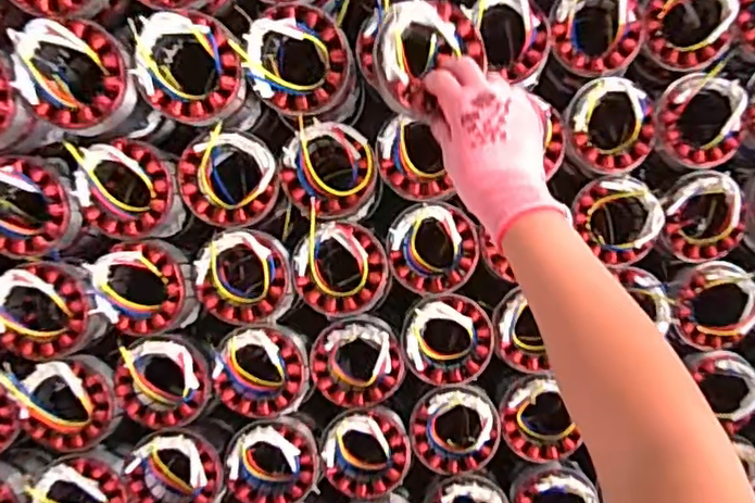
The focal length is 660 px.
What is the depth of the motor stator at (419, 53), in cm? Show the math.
Endpoints: (423, 0), (423, 117)
Physical span ≈ 9.4 cm
Span in pixels = 117 − 0 = 117 px
Depth = focal length × physical span ÷ span in pixels = 660 × 9.4 ÷ 117 = 53.0 cm
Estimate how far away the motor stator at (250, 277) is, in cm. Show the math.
Endpoints: (194, 281), (292, 281)
Physical span ≈ 9.2 cm
Span in pixels = 292 − 194 = 98 px
Depth = focal length × physical span ÷ span in pixels = 660 × 9.2 ÷ 98 = 62.0 cm
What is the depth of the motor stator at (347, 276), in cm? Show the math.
Endpoints: (294, 269), (390, 270)
Physical span ≈ 9.3 cm
Span in pixels = √((390 − 294)² + (270 − 269)²) = 96 px
Depth = focal length × physical span ÷ span in pixels = 660 × 9.3 ÷ 96 = 63.9 cm
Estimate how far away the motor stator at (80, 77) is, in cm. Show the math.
Endpoints: (14, 77), (132, 77)
Physical span ≈ 9.7 cm
Span in pixels = 132 − 14 = 118 px
Depth = focal length × physical span ÷ span in pixels = 660 × 9.7 ÷ 118 = 54.3 cm
